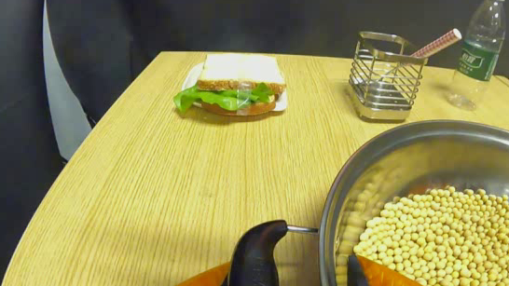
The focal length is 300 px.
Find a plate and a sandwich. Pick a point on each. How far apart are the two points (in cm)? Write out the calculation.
Plate: pixel (279, 109), depth ≈ 36.9 cm
Sandwich: pixel (238, 88), depth ≈ 34.1 cm
Offset across the image ≈ 5.4 cm
Depth offset = 36.9 - 34.1 = 2.8 cm
Total distance = √(offset across the image² + depth offset²) = √(5.4² + 2.8²) = 6.1 cm
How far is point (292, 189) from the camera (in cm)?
26.1
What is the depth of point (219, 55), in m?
0.41
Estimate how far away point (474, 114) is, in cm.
43.2
